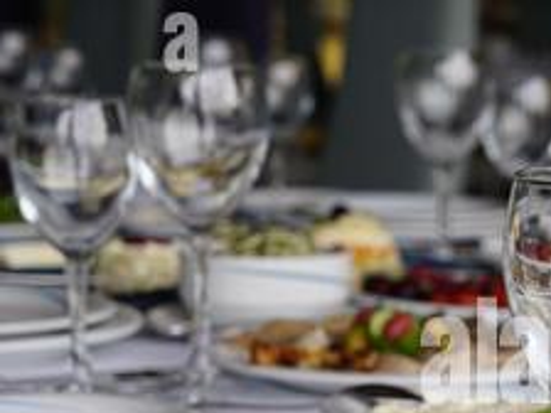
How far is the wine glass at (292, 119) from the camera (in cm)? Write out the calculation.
Endpoints: (282, 55), (282, 186)
Physical span ≈ 15.1 cm
Span in pixels = 186 − 55 = 131 px
Focal length ≈ 2910 px
Depth = focal length × physical span ÷ span in pixels = 2910 × 15.1 ÷ 131 = 335.4 cm
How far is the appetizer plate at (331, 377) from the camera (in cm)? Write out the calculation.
Endpoints: (217, 361), (420, 383)
Physical span ≈ 11.2 cm
Span in pixels = √((420 − 217)² + (383 − 361)²) = 204 px
Depth = focal length × physical span ÷ span in pixels = 2910 × 11.2 ÷ 204 = 159.8 cm
